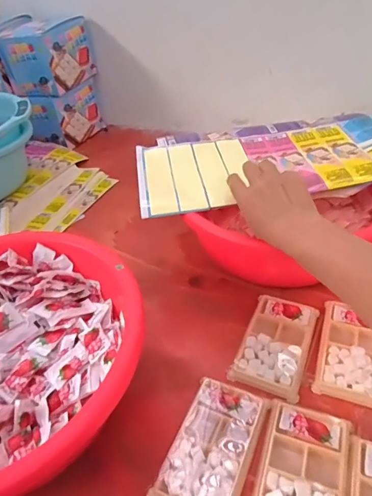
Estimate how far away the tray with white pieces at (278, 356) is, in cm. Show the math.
Endpoints: (295, 302), (261, 390)
Real size ≈ 11.7 cm
Size in the image = √((295 − 261)² + (390 − 302)²) = 94 px
Focal length ≈ 390 px
Distance from the camera = focal length × real size ÷ size in the image = 390 × 11.7 ÷ 94 = 48.5 cm
